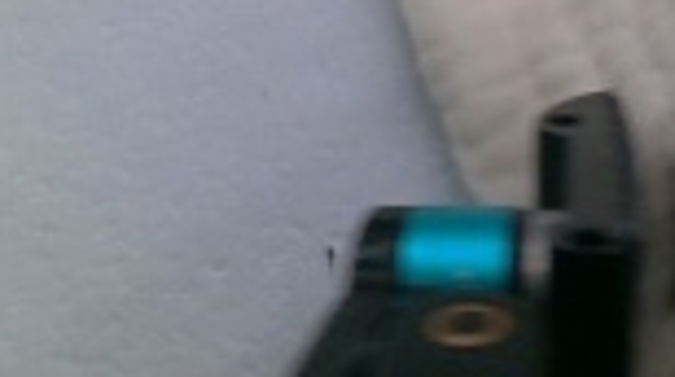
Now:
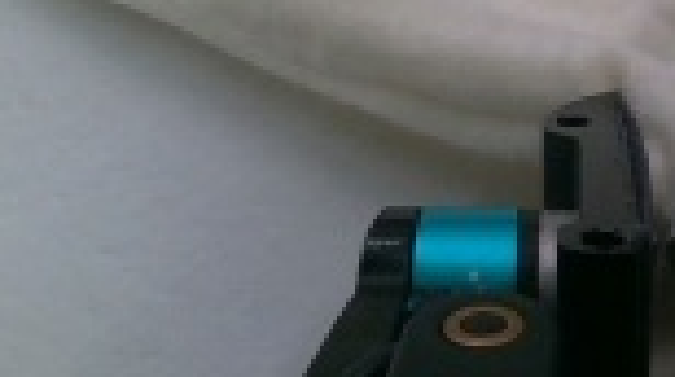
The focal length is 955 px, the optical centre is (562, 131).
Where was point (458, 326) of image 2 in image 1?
on the gripper
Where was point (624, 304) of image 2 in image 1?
on the gripper
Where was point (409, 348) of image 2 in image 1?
on the gripper
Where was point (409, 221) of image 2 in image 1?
on the gripper
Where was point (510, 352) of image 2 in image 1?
on the gripper
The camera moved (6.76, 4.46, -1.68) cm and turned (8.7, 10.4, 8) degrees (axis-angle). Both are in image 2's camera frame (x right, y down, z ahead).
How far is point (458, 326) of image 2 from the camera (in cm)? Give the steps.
Match in image 1: it moves with the camera, so can't triangulate
Depth by eye ≈ 7.0 cm
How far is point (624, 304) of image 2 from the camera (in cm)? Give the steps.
Match in image 1: it moves with the camera, so can't triangulate
Depth by eye ≈ 7.7 cm
